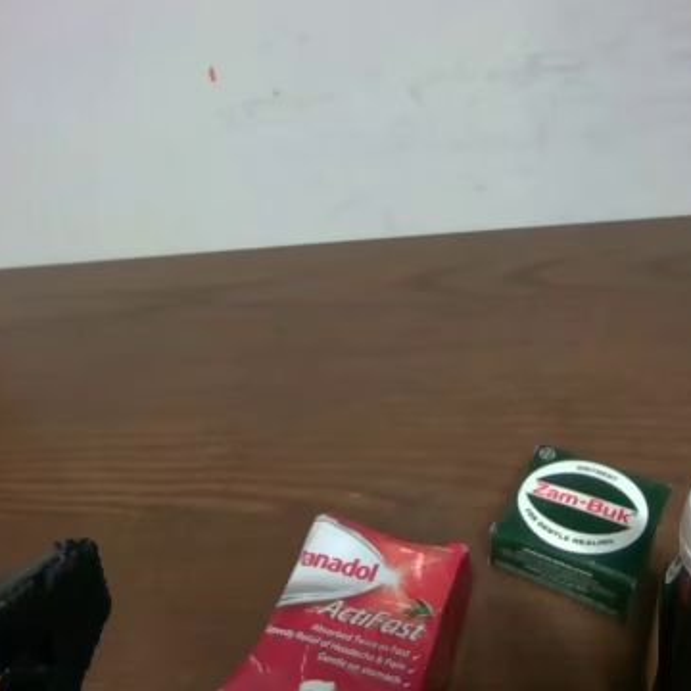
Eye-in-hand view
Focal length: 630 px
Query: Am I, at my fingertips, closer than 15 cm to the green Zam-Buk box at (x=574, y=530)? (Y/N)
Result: N.
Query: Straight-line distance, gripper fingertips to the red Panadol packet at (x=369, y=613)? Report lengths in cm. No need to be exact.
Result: Looks like 15 cm.
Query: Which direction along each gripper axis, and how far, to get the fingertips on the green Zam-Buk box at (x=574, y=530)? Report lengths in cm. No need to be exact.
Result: It's 8 cm right, 12 cm down and 13 cm forward in the gripper's frame.
